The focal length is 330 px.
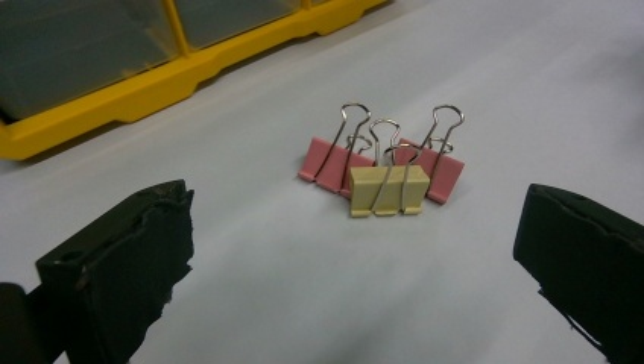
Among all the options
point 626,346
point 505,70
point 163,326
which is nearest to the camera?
point 626,346

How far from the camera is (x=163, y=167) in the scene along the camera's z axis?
0.707 ft

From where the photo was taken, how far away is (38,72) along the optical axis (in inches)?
7.70

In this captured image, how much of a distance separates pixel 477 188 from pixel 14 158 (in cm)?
29.2

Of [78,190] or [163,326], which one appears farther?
[78,190]

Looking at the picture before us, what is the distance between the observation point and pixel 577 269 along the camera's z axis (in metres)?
0.072

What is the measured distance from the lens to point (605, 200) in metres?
0.210

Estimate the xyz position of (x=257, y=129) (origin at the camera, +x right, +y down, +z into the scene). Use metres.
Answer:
(-0.047, -0.038, 0.240)

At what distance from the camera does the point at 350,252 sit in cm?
18.3

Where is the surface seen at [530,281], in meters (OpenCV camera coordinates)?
(0.112, 0.053, 0.176)

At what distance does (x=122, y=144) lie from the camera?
0.227m

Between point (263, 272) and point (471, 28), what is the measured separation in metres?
0.322

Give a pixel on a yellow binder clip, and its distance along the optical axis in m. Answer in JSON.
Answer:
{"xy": [388, 190], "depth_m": 0.186}

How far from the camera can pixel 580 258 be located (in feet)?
0.232

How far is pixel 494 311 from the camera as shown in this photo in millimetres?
166

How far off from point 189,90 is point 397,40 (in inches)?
7.84

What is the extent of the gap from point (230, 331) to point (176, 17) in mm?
207

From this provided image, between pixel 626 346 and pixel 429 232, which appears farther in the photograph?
pixel 429 232
